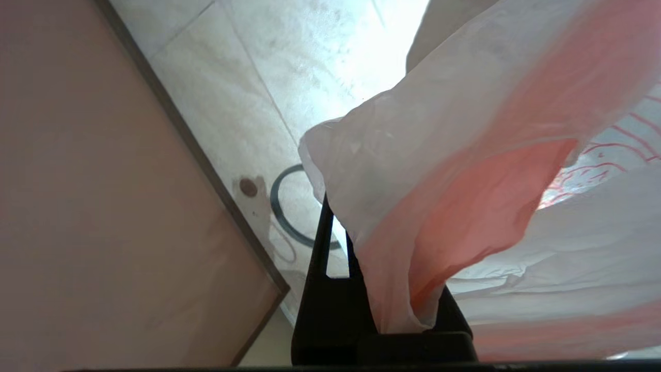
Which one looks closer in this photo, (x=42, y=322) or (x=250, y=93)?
(x=42, y=322)

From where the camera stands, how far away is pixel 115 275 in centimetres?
71.8

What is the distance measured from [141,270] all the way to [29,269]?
0.651ft

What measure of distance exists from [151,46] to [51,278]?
1.942 ft

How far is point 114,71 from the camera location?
2.689 ft

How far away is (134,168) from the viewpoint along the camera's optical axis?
0.80 meters

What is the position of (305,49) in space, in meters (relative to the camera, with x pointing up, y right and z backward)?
(0.292, -0.052, -0.699)

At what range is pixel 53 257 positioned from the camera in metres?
0.64

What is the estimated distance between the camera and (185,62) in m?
0.84

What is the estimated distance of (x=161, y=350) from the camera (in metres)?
0.76

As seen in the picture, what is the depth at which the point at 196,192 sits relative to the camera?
0.92 metres

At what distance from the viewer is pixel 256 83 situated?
0.79 metres

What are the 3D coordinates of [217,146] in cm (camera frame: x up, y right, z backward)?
(11.6, -32.0, -93.7)

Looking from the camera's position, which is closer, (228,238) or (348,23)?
(348,23)

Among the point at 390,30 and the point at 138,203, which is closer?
the point at 390,30

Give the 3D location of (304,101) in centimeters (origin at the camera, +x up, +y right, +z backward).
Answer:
(19.9, -5.9, -75.9)

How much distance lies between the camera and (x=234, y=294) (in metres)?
0.95

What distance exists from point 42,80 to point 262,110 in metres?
0.46

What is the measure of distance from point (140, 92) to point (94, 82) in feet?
0.34

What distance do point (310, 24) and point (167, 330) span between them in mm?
758

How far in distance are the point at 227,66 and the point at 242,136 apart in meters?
0.18
